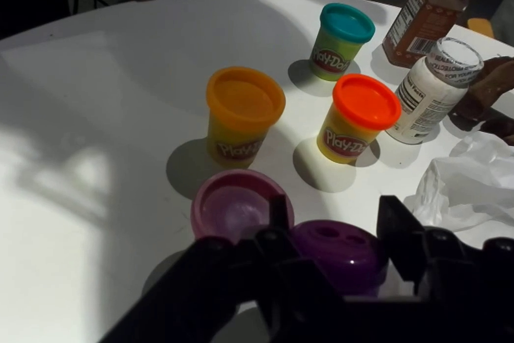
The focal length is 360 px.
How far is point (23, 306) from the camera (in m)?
0.18
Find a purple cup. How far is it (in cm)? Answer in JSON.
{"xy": [231, 202], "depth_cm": 18.2}
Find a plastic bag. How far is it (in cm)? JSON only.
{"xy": [499, 191], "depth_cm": 26.2}
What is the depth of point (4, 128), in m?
0.23
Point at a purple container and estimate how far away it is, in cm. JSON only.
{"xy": [344, 250], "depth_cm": 14.1}
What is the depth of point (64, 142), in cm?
23.6
